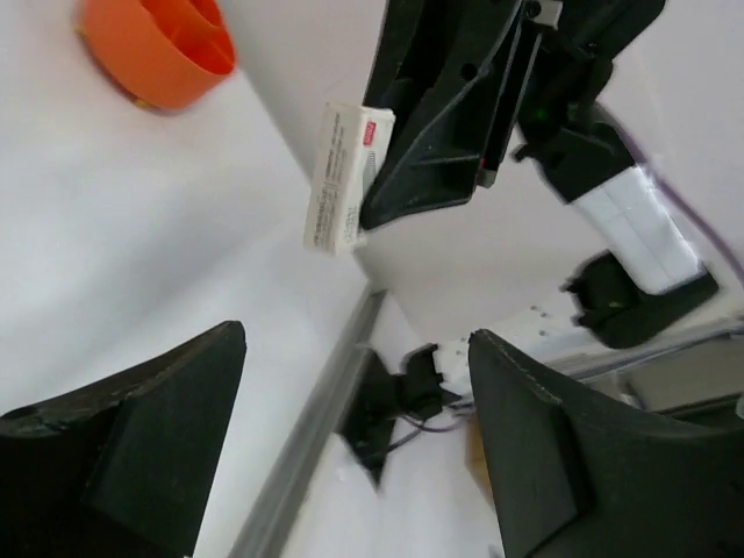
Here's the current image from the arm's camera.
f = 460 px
**Question:** From fingertips to the white eraser at (355, 133), what's the distance? Tell me briefly.
**Answer:** Around 71 millimeters to the white eraser at (355, 133).

